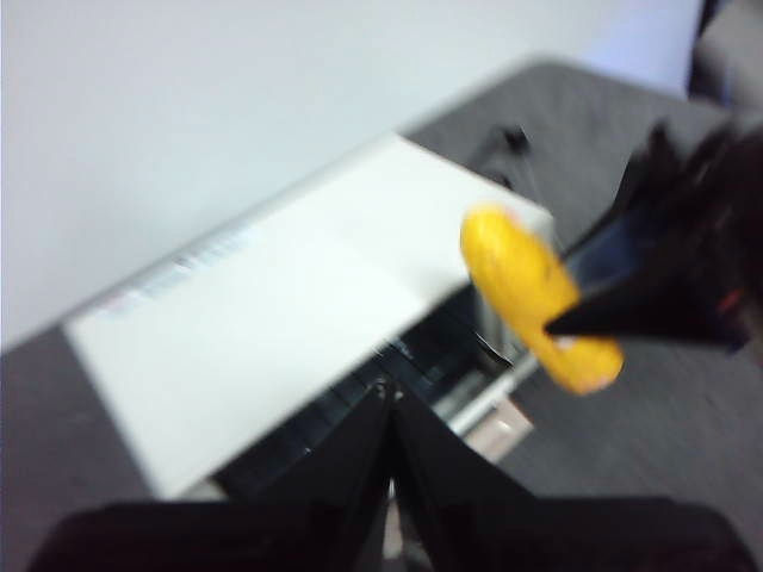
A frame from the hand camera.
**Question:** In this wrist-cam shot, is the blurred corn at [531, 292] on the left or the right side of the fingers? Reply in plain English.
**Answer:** Relative to my fingers, the blurred corn at [531, 292] is on my right.

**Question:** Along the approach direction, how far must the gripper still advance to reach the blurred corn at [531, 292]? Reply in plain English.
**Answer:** The fingertips would draw level with the blurred corn at [531, 292] after a forward move of 16.3 centimeters.

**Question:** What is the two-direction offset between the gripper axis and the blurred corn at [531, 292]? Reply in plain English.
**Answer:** In the end effector's frame, pointing the fingers straight at the blurred corn at [531, 292] calls for a shift of 7.3 centimeters to the right and 3.2 centimeters down.

